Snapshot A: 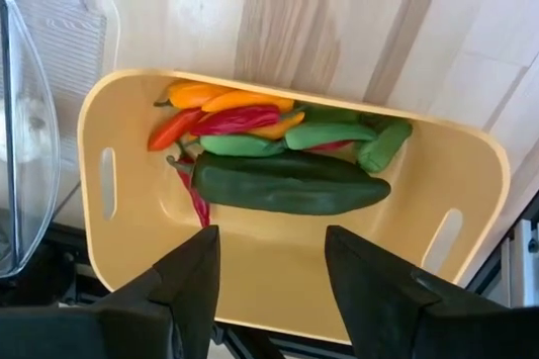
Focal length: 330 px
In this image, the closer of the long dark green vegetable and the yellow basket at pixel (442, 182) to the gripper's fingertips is the long dark green vegetable.
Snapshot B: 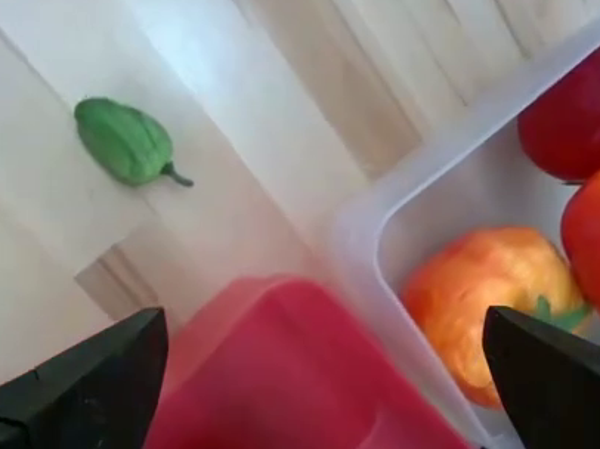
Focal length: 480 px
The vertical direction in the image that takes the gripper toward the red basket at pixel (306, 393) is down.
